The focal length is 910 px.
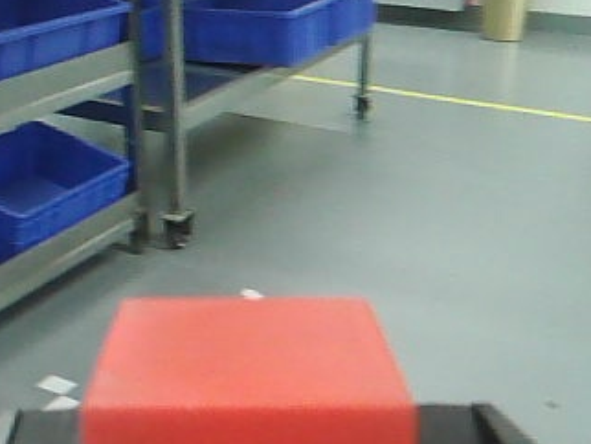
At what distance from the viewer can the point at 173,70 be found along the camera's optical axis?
227.2 centimetres

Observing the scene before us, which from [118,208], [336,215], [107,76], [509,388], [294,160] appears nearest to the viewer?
[509,388]

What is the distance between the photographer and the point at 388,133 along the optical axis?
133.79 inches

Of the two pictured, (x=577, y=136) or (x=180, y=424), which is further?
(x=577, y=136)

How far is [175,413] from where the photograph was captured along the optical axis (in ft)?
0.28

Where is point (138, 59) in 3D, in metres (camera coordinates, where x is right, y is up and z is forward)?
(-0.385, 0.400, 2.244)

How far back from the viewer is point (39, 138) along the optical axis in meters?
2.38

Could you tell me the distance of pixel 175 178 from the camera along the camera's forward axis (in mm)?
2385

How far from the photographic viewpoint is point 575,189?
290.5cm

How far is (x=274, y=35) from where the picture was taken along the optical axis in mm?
2727

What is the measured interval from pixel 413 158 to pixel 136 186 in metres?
1.14

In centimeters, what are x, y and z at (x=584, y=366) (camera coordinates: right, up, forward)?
(60.6, -30.4, 198.3)

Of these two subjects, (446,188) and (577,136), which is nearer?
(446,188)

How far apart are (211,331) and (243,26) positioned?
2.71 m

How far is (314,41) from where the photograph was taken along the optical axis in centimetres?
288.7

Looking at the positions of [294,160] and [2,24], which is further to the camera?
[294,160]

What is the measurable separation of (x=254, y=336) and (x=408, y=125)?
344.4cm

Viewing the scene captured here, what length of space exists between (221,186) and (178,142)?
550 mm

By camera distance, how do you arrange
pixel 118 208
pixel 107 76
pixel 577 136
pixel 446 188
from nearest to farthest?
pixel 107 76, pixel 118 208, pixel 446 188, pixel 577 136

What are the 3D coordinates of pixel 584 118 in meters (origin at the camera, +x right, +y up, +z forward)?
(1.097, 0.395, 3.589)

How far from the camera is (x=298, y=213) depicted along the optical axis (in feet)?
8.88

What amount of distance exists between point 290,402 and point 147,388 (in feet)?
0.04

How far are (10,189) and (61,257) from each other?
315 mm
